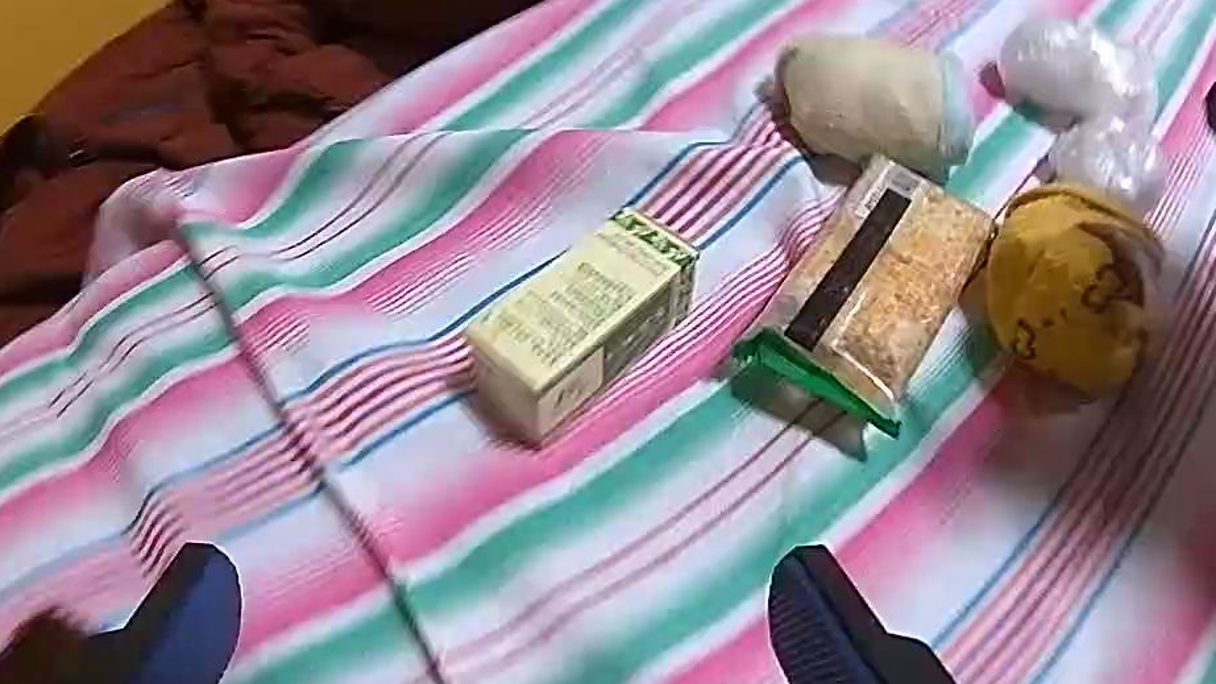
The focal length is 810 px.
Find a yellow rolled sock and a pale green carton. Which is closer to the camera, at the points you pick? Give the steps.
Yellow rolled sock: at (1073, 287), depth ~ 19.1 cm
Pale green carton: at (585, 320), depth ~ 23.3 cm
Compare the depths: 19.1 < 23.3
Answer: yellow rolled sock
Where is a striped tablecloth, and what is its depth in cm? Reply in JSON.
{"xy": [651, 595], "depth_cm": 21.2}
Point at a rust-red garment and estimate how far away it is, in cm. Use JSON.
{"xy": [285, 41], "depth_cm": 58.9}
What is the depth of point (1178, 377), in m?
0.21
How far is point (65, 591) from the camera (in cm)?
24.8
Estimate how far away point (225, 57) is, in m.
0.60
